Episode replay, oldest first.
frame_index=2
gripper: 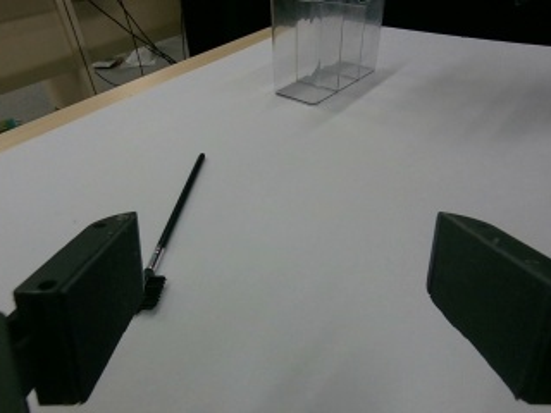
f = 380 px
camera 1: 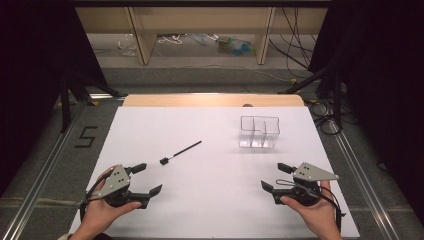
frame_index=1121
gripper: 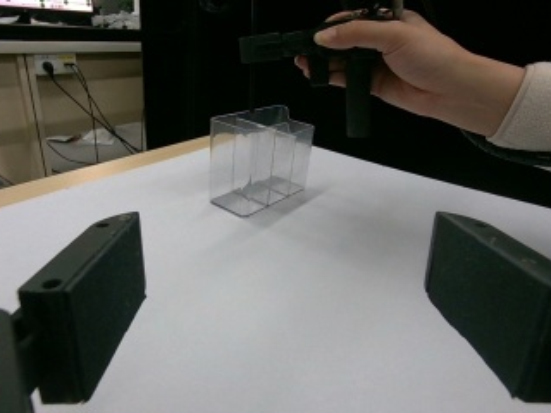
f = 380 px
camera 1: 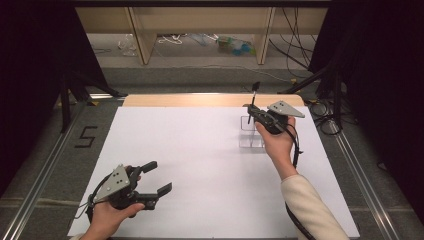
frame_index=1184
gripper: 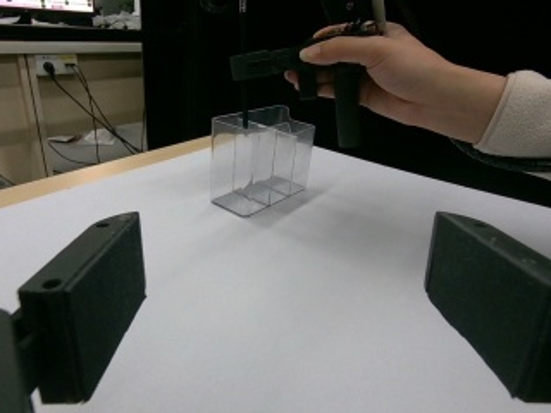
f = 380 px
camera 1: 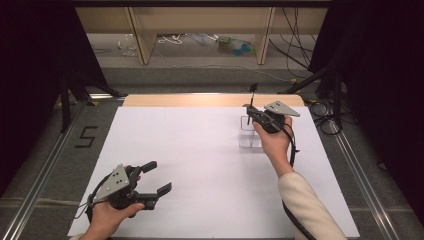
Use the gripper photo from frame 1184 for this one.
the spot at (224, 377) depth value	23.2 cm
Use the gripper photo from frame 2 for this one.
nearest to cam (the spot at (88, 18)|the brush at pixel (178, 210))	the brush at pixel (178, 210)
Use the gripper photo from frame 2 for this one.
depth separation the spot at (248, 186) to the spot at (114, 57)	126.3 cm
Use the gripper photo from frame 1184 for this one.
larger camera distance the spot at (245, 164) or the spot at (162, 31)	the spot at (162, 31)
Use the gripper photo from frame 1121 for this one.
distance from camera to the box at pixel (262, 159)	40.7 cm
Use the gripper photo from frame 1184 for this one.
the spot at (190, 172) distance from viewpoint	52.3 cm
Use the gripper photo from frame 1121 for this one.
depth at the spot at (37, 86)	137.7 cm
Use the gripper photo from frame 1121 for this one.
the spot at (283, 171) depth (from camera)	44.7 cm
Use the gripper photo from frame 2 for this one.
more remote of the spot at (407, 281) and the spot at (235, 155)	the spot at (235, 155)
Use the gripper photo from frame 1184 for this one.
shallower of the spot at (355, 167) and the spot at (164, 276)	the spot at (164, 276)
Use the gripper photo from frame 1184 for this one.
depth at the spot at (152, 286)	30.2 cm
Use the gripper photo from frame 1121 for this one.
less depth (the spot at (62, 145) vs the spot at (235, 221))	the spot at (235, 221)
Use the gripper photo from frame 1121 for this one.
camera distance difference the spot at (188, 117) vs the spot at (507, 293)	137.7 cm
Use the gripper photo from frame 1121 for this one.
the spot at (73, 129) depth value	155.9 cm
